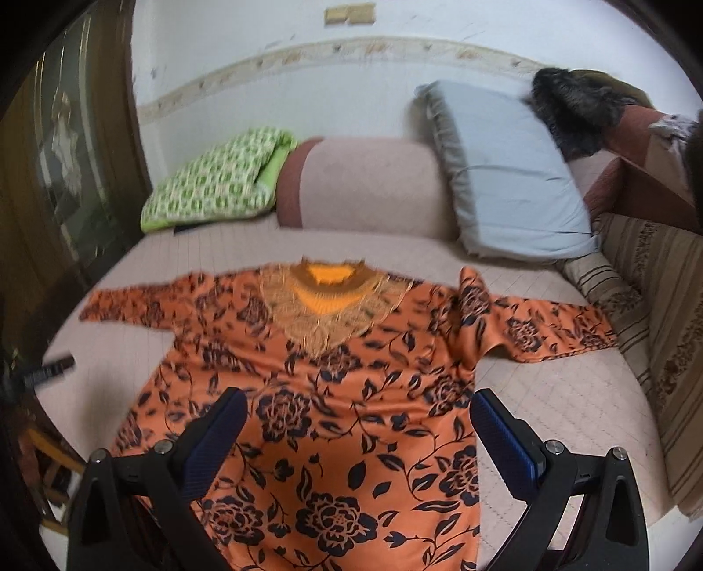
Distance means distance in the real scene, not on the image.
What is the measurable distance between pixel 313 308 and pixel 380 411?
205 millimetres

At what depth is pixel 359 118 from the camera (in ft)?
2.355

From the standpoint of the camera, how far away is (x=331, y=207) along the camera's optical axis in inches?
25.48

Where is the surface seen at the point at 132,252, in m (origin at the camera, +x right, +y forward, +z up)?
(-0.722, 0.648, 0.172)

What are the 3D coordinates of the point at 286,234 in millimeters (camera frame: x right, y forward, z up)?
(-170, 643, 178)

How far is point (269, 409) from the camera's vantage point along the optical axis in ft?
0.949

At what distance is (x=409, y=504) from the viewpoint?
207mm

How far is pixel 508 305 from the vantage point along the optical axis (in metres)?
0.413

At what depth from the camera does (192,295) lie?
47.7 cm

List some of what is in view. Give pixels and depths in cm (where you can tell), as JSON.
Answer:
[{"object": "bed", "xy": [550, 422], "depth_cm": 26.0}, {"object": "white wall", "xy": [263, 56]}]

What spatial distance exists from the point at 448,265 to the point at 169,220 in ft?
2.588

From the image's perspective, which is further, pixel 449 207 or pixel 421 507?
pixel 449 207

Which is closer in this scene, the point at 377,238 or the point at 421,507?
the point at 421,507

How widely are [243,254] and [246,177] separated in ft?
0.757

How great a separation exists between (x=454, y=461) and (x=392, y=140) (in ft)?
2.478

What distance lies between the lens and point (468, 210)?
47.5 cm

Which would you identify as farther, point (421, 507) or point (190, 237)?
point (190, 237)

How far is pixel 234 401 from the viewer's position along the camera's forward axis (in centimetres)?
10.0
